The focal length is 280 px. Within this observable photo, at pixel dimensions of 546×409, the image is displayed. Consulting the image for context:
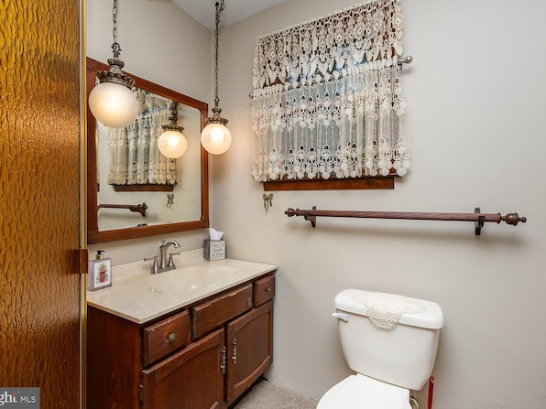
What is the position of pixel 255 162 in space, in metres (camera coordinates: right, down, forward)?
(-0.12, -0.28, 1.87)

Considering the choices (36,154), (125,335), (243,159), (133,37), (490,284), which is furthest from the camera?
(243,159)

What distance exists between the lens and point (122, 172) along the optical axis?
1.56 meters

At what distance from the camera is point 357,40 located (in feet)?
5.06

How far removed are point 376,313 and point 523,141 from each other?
1005 mm

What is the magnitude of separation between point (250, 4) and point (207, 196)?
4.39 ft

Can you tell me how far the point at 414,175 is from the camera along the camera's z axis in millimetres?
1478

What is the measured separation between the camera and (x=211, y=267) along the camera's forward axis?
6.04 ft

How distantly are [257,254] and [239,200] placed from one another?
41 cm

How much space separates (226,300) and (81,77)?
1.13 metres

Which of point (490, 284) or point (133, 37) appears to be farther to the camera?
point (133, 37)

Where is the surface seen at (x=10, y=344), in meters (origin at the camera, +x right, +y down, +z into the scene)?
(-0.50, 0.26, 0.52)

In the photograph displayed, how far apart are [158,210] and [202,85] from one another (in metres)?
0.99

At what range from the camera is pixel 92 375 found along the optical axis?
1.21 m

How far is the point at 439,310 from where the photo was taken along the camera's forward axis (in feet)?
4.30

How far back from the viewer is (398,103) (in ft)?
4.80

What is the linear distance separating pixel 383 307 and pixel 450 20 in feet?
4.68

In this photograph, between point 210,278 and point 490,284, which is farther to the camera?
point 210,278

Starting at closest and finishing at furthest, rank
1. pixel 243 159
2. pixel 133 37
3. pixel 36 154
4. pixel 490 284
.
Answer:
pixel 36 154, pixel 490 284, pixel 133 37, pixel 243 159

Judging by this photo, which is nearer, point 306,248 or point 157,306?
point 157,306

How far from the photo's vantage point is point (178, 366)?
1.20m

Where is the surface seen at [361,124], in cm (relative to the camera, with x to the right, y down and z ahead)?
(48, -44, 155)

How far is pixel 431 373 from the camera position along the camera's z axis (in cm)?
131
